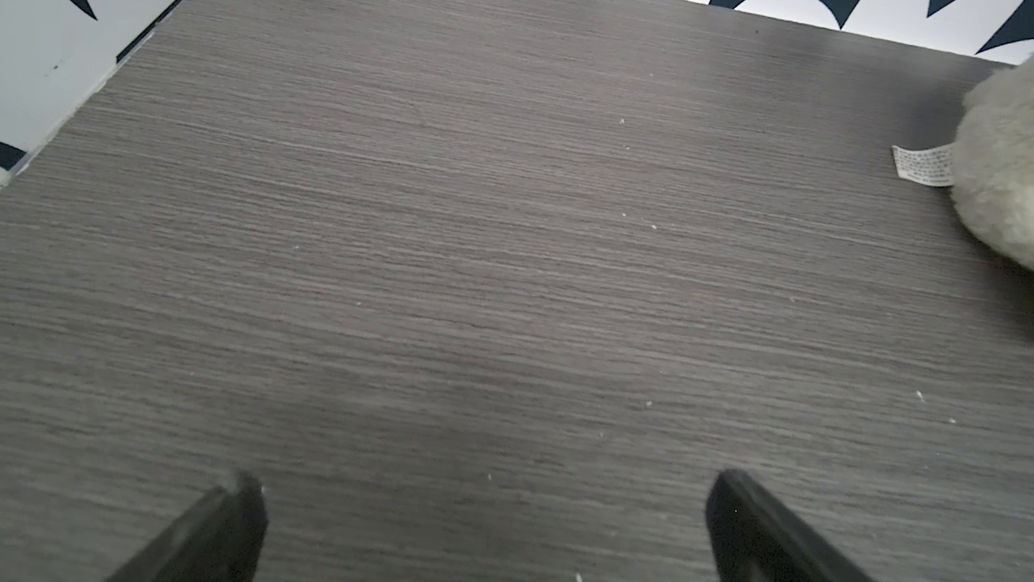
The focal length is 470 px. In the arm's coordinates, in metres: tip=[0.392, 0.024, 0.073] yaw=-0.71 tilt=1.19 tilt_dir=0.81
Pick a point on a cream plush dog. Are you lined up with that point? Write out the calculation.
Cream plush dog: at (1011, 184)
Where the gripper would land if it went straight down: (454, 550)
Error right in the picture ≈ 0.259 m
Error up in the picture ≈ 0.139 m
Picture right, in the arm's axes = (cos(yaw), sin(yaw)) = (cos(-0.71), sin(-0.71)) = (0.758, -0.652)
Picture up, in the arm's axes = (-sin(yaw), cos(yaw)) = (0.652, 0.758)
Move = error right × picture right + error up × picture up = 0.259 × (0.758, -0.652) + 0.139 × (0.652, 0.758) = (0.287, -0.064) m
Goal = tip + move = (0.392, 0.024) + (0.287, -0.064) = (0.679, -0.040) m
Length of the move = √(0.287² + (-0.064)²) = 0.294 m
Lined up (within 0.02 m)? 0.294 ≥ 0.02, so no
